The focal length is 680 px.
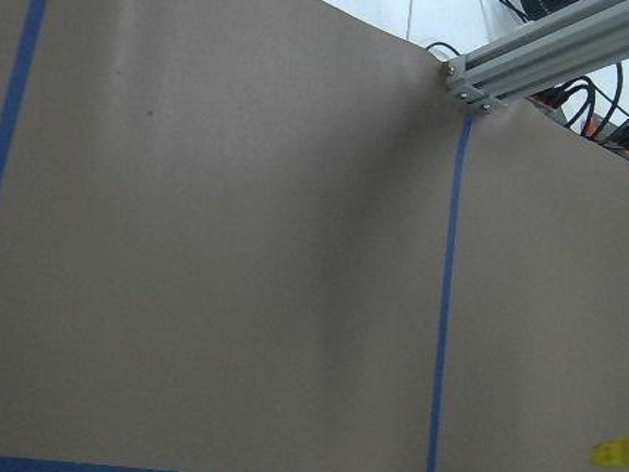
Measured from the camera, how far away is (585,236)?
2.517ft

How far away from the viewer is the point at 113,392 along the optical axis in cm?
43.9

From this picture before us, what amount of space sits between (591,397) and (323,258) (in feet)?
1.222

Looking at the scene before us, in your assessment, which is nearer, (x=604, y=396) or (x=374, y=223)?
(x=374, y=223)

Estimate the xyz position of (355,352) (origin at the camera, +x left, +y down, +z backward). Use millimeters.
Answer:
(-34, 96, -561)

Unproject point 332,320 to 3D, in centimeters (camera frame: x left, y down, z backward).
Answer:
(-1.4, 6.8, -55.1)

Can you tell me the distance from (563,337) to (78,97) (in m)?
0.536

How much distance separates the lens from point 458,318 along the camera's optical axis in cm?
63.5

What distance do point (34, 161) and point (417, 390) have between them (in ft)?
1.194

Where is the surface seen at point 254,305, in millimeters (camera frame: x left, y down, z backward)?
(45, 53, -511)

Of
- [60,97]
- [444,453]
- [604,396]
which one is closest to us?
[60,97]

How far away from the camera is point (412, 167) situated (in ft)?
2.055

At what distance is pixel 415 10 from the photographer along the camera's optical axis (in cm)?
81.5

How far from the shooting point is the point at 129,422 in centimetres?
44.2

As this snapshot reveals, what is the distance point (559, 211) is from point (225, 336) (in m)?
0.424

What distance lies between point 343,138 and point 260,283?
0.152m

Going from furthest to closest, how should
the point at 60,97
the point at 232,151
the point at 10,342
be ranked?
the point at 232,151 > the point at 60,97 > the point at 10,342

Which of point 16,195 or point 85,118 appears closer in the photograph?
point 16,195

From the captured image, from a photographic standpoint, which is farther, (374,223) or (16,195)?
(374,223)

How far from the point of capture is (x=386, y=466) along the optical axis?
56.3cm

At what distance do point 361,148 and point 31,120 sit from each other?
0.275 metres

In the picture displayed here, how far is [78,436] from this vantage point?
42.2 centimetres

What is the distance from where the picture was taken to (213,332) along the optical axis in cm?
48.7
